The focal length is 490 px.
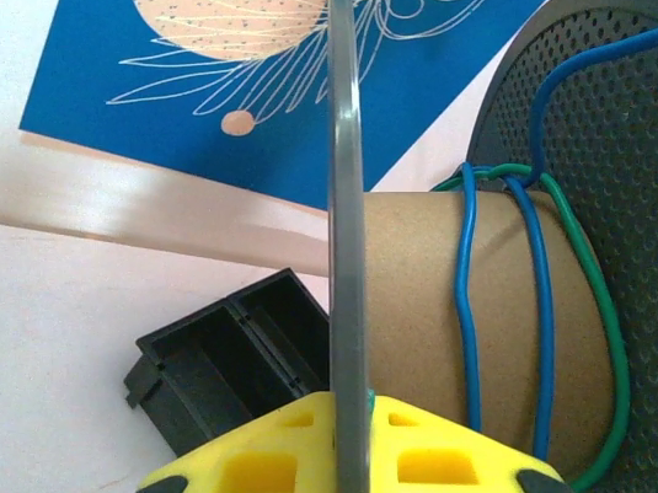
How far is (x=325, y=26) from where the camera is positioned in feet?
1.542

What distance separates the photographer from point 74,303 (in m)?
0.526

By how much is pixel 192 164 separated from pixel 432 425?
0.526m

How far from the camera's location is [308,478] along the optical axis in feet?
0.212

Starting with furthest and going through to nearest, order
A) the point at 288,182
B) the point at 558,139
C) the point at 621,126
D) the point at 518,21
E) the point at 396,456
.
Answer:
1. the point at 288,182
2. the point at 518,21
3. the point at 558,139
4. the point at 621,126
5. the point at 396,456

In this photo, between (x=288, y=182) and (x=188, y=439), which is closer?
(x=188, y=439)

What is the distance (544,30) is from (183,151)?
464mm

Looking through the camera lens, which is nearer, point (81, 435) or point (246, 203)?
point (81, 435)

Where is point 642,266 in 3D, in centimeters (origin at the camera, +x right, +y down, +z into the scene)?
(6.9, 0.4, 10.4)

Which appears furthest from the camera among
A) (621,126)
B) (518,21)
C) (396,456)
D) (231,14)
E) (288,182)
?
(288,182)

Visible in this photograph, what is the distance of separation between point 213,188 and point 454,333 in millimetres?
524

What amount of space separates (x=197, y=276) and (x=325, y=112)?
275 millimetres

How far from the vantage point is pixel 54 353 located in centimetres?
48.1

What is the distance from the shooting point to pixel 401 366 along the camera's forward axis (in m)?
0.106

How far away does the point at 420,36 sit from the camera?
509 mm

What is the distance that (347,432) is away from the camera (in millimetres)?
55

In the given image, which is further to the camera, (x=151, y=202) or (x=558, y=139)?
(x=151, y=202)

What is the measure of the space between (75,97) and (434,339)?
462 mm

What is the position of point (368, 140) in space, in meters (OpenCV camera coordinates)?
(0.050, -0.134, 0.610)

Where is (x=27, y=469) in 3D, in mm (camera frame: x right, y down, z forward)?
(-251, 186, 410)

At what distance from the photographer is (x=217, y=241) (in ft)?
2.222

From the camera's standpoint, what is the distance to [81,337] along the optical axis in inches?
19.94

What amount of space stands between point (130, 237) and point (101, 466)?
11.01 inches
